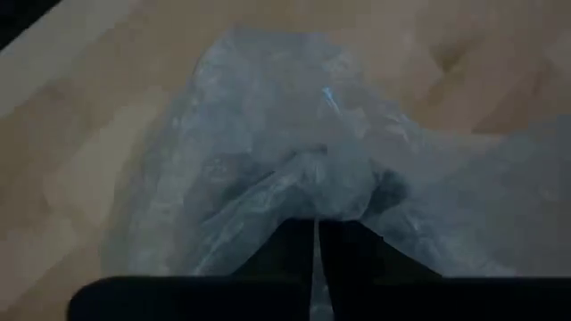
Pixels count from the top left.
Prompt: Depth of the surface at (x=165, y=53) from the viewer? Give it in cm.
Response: 18.3 cm

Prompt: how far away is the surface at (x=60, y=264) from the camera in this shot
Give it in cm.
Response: 17.6 cm

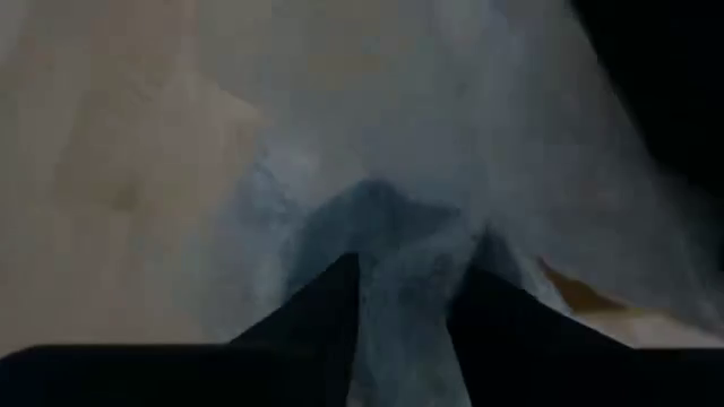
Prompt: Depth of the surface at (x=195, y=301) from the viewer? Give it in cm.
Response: 19.7 cm

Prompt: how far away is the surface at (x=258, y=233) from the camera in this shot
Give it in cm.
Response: 21.9 cm

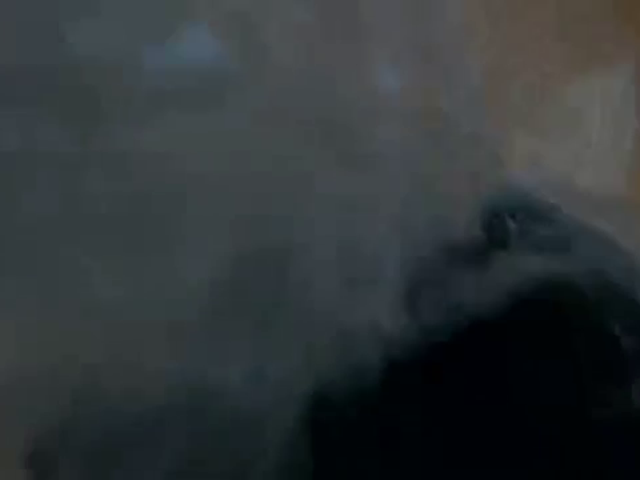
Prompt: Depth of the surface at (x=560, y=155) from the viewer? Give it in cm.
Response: 14.8 cm

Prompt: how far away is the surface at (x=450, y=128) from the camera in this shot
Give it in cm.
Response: 15.6 cm

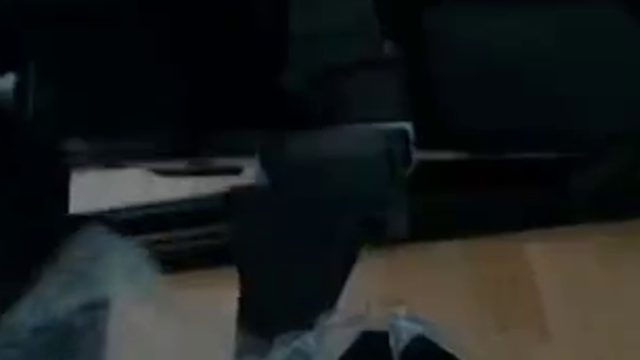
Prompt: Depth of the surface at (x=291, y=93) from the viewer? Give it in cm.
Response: 14.1 cm

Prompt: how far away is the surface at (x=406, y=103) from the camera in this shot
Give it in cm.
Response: 14.2 cm

